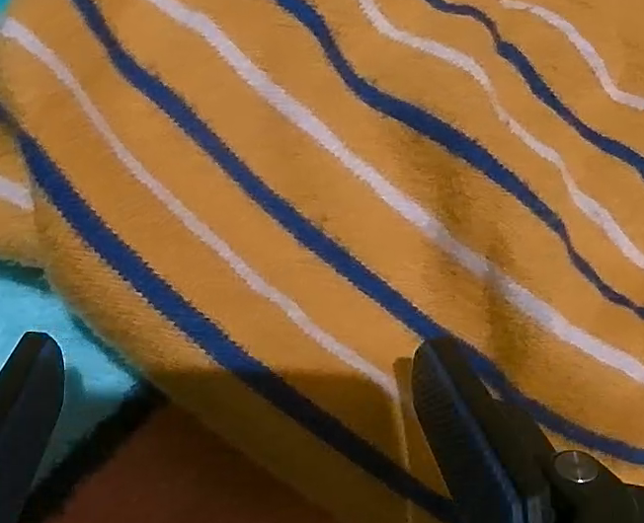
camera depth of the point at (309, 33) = 143 millimetres.
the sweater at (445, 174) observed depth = 140 millimetres.
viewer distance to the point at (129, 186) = 121 millimetres.
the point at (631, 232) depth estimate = 149 millimetres.
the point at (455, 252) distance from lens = 139 millimetres.
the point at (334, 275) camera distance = 138 millimetres.
